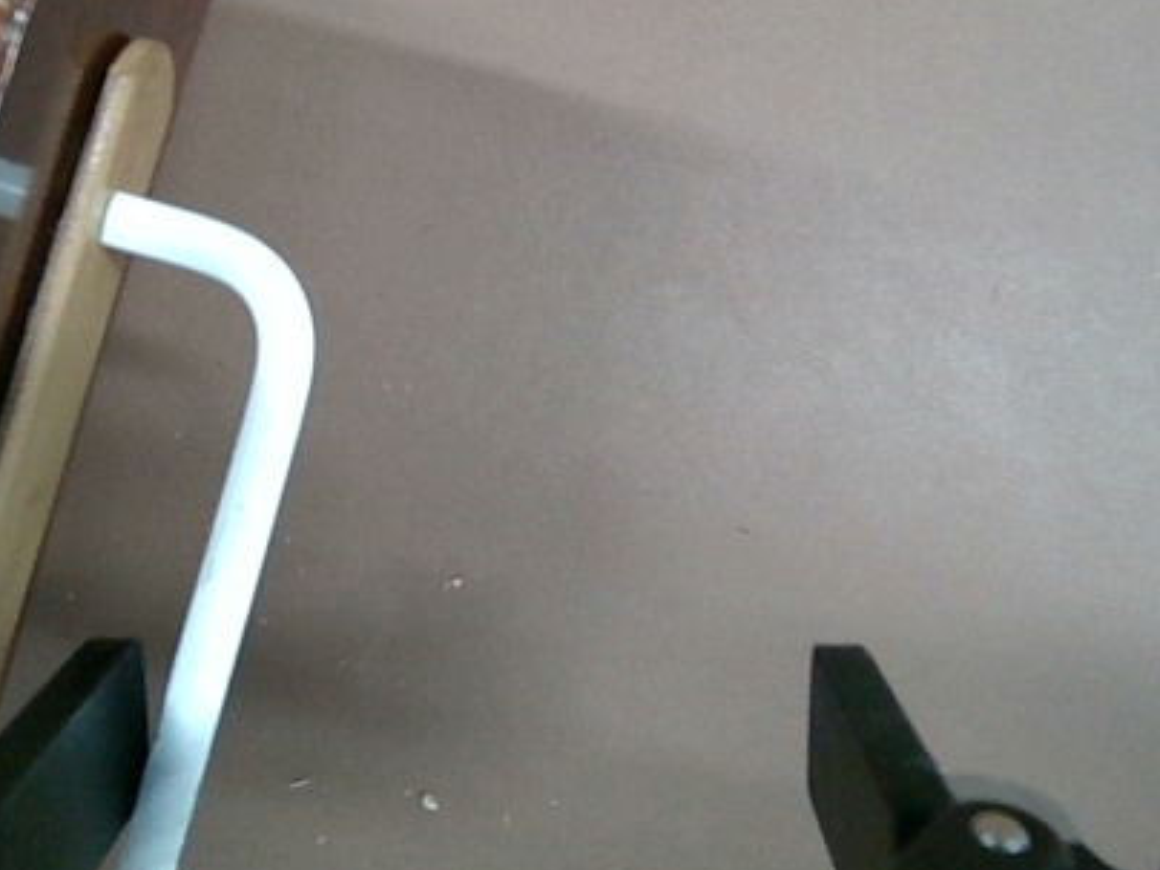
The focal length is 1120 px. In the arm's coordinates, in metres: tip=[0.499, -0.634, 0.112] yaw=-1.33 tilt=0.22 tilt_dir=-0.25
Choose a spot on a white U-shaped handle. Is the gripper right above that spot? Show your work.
White U-shaped handle: pixel (222, 532)
Going straight down, the gripper lands at: (464, 575)
Gap right in the image: about -0.033 m
Gap up in the image: about 0.029 m
Image right, in the arm's axes = (cos(yaw), sin(yaw)) = (cos(-1.33), sin(-1.33)) = (0.238, -0.971)
Image up, in the arm's axes = (-sin(yaw), cos(yaw)) = (0.971, 0.238)
Move = gap right * image right + gap up * image up = -0.033 * (0.238, -0.971) + 0.029 * (0.971, 0.238) = (0.020, 0.039) m
Goal = tip + move = (0.499, -0.634) + (0.020, 0.039) = (0.519, -0.595) m
Length of the move = sqrt(0.020^2 + 0.039^2) = 0.044 m
Lined up (within 0.02 m)? 0.044 >= 0.02, so no
